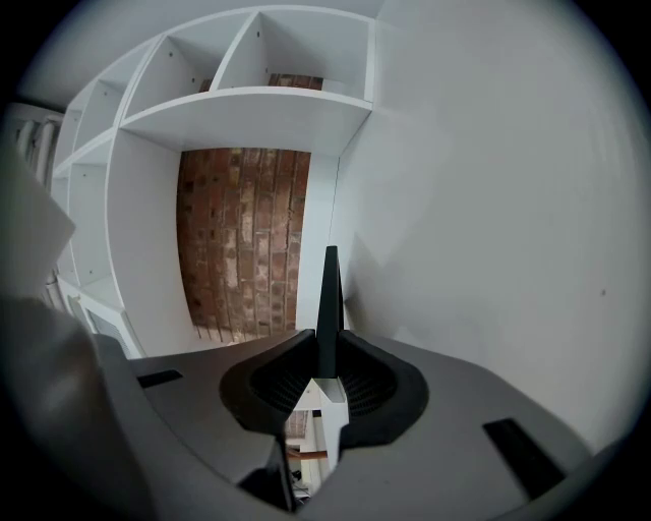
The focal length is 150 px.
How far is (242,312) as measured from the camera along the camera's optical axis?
57.7 centimetres

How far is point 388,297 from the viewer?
0.148 metres

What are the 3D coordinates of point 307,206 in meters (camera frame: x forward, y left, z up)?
(0.433, 0.054, 0.148)

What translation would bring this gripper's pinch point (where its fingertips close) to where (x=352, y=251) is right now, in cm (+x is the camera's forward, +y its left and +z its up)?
(15.2, -5.1, 6.2)

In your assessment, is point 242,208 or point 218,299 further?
point 218,299

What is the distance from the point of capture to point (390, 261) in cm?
15.1

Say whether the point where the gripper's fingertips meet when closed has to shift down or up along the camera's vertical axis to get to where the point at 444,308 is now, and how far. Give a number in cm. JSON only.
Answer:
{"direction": "up", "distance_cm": 1.9}

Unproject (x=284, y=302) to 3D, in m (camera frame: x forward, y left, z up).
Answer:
(0.592, 0.168, -0.183)

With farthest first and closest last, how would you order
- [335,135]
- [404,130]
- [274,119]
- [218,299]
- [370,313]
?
[218,299]
[335,135]
[274,119]
[370,313]
[404,130]

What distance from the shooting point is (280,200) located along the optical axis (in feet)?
1.619

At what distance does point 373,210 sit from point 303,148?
1.035 feet

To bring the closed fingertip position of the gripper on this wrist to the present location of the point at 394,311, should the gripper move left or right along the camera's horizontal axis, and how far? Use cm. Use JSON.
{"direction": "right", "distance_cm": 7.1}

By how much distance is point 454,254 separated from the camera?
0.080 m

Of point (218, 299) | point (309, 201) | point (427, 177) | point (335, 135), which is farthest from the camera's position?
point (218, 299)

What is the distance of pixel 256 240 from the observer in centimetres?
51.5

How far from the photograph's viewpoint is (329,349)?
0.328ft

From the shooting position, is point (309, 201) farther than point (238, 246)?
No

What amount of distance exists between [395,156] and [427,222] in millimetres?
93

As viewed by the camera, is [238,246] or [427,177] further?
[238,246]

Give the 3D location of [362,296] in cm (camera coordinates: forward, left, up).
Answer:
(20.6, -5.0, -5.5)

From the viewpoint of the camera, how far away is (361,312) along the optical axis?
0.668ft

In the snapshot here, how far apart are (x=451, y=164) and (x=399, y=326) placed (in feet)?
0.444

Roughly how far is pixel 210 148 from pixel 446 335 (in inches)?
24.37

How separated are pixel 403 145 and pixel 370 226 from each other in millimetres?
104

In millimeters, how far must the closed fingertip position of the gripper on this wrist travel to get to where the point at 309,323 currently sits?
466

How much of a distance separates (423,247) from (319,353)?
0.110 meters

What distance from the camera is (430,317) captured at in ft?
0.303
